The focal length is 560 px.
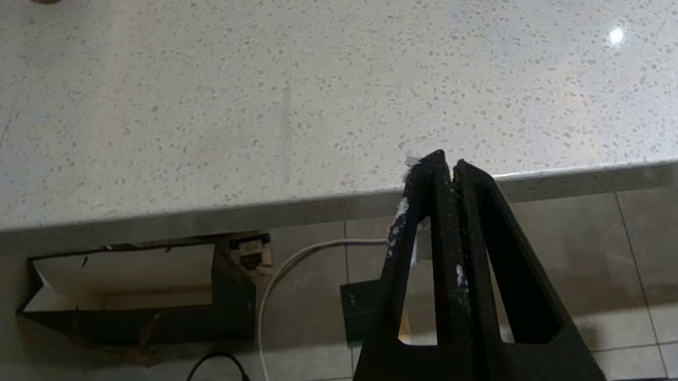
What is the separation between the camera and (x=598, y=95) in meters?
0.334

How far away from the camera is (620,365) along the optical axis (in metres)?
1.034

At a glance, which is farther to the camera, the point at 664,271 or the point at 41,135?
the point at 664,271

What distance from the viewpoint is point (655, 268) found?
3.632 ft

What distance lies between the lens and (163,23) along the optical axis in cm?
39.5

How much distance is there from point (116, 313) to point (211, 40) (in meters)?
0.760

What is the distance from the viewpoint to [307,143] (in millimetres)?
341

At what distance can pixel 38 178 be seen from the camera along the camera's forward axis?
1.155ft

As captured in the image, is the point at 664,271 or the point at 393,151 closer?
the point at 393,151

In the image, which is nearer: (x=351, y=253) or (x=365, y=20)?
(x=365, y=20)

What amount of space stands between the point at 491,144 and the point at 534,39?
88 millimetres

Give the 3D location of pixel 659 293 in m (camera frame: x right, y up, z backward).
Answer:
(0.651, -0.209, -1.085)

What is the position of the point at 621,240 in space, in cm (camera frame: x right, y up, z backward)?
(59.8, -10.6, -114.2)

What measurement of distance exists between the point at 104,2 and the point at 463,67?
0.253 meters

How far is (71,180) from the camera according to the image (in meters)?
0.350

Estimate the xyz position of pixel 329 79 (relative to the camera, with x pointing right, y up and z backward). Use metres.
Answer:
(-0.005, 0.071, -0.360)

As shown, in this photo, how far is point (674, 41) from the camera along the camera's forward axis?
1.135 feet

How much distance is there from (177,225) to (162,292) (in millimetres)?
778

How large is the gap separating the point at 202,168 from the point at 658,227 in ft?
3.653

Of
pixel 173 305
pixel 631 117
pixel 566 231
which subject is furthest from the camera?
pixel 566 231

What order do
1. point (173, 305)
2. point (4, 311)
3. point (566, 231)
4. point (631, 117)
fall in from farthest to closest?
1. point (566, 231)
2. point (173, 305)
3. point (4, 311)
4. point (631, 117)

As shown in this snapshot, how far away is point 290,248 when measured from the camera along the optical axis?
1.223 metres

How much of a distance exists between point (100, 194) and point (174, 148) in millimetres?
49
